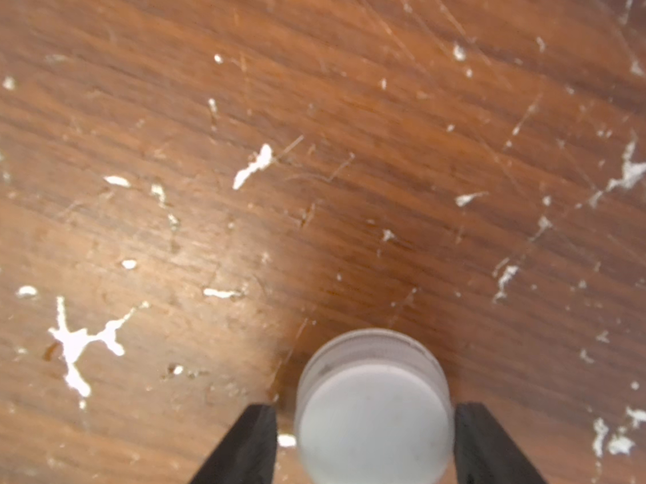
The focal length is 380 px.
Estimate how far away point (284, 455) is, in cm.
10.9
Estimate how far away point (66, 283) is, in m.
0.099
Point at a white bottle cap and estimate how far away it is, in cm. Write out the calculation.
Location: (373, 400)
Endpoints: (295, 419), (452, 419)
Span in the image = 452 − 295 = 157 px
Actual span ≈ 3.6 cm
Distance from the camera = focal length × actual span / span in the image = 380 × 3.6 / 157 = 8.7 cm
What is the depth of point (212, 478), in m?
0.068
